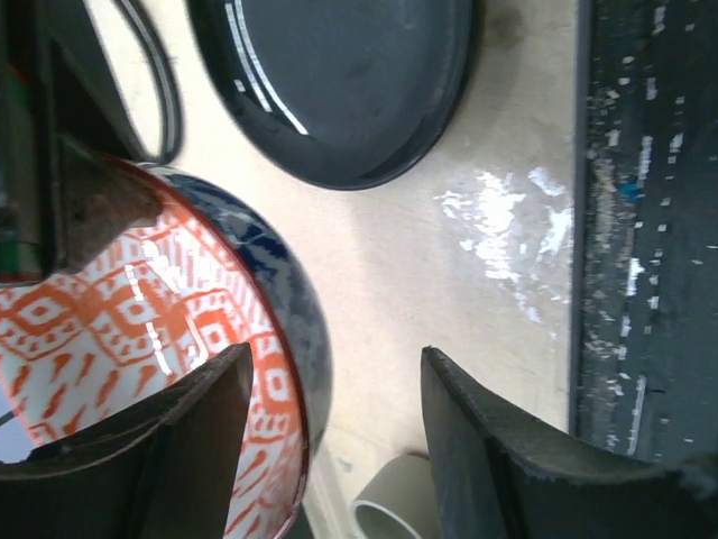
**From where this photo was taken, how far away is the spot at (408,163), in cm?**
20.2 centimetres

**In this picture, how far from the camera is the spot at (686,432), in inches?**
7.9 inches

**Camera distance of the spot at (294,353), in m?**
0.104 metres

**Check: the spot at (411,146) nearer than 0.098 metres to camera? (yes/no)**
no

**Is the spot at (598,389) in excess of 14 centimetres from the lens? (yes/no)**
yes

